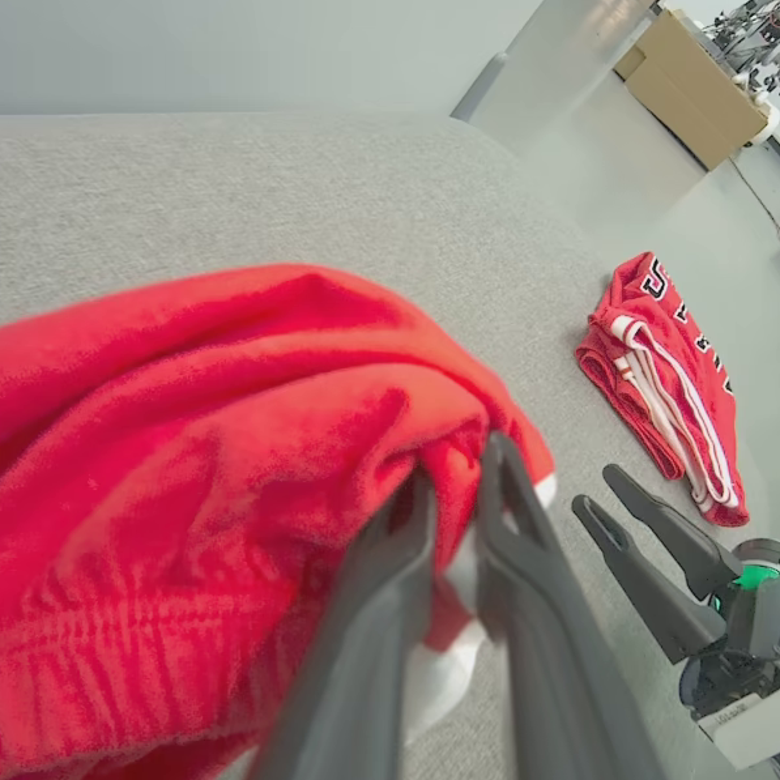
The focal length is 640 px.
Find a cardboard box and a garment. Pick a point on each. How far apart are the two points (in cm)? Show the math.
Cardboard box: pixel (676, 80), depth: about 247.8 cm
Garment: pixel (647, 357), depth: about 45.3 cm
Difference in the image plane: about 150.3 cm
Depth difference = 247.8 - 45.3 = 202.5 cm
Total distance = sqrt(difference in the image plane^2 + depth difference^2) = sqrt(150.3^2 + 202.5^2) = 252.2 cm
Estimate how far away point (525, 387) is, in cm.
40.7
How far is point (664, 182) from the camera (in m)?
2.301
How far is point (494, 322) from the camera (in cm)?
42.8
